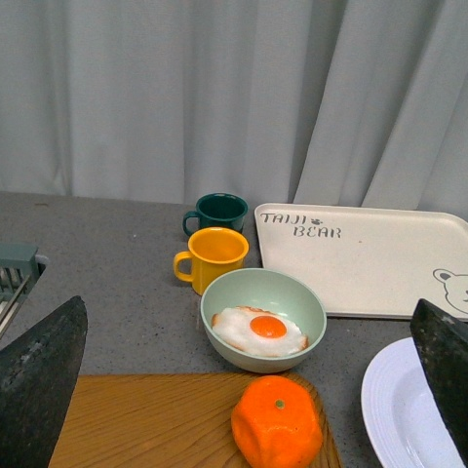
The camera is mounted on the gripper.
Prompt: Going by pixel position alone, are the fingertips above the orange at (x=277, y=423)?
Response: Yes

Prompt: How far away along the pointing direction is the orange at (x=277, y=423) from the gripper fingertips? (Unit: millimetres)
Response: Approximately 109 millimetres

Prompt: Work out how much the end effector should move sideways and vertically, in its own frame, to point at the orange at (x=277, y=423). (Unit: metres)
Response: 0.042 metres to the right, then 0.206 metres down

